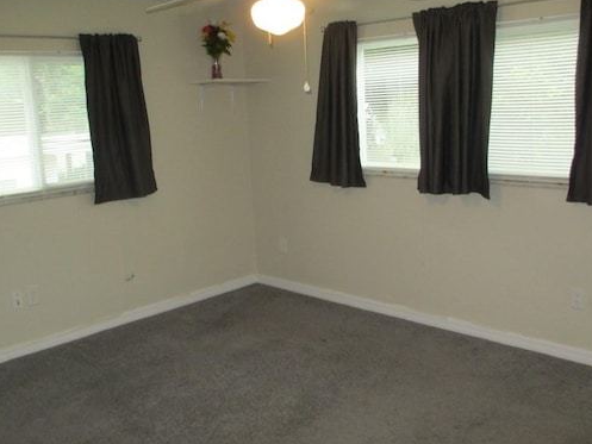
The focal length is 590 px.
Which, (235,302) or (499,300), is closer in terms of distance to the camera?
(499,300)

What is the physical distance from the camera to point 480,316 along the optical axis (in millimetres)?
3979

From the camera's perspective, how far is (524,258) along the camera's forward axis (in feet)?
12.1

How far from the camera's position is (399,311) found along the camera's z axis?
14.4ft

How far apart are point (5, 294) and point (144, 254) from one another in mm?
1055

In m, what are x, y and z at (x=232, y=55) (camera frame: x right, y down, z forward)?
(-0.54, -1.41, 4.89)

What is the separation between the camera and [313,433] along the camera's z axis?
296cm

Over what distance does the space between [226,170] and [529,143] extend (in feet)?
8.13

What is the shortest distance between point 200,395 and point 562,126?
2600 mm

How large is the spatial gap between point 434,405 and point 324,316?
1.43 m

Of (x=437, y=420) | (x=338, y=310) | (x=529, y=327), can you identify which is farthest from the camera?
(x=338, y=310)

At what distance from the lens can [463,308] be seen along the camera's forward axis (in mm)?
4055

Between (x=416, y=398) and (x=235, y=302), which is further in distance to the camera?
(x=235, y=302)

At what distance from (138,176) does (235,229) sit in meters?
1.13

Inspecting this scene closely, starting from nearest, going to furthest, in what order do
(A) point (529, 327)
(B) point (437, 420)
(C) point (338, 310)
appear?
(B) point (437, 420) → (A) point (529, 327) → (C) point (338, 310)

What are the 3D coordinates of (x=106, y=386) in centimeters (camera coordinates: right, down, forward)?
(-113, 98, 352)

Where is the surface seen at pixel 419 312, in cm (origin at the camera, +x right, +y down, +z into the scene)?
(89, 65, 429)

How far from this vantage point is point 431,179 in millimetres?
3830

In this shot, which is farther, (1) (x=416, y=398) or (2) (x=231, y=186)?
(2) (x=231, y=186)

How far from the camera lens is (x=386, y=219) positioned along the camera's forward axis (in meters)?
4.33

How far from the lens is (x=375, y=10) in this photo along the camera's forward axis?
13.2 feet

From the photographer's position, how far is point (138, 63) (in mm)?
4220

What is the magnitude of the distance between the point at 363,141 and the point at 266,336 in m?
1.59
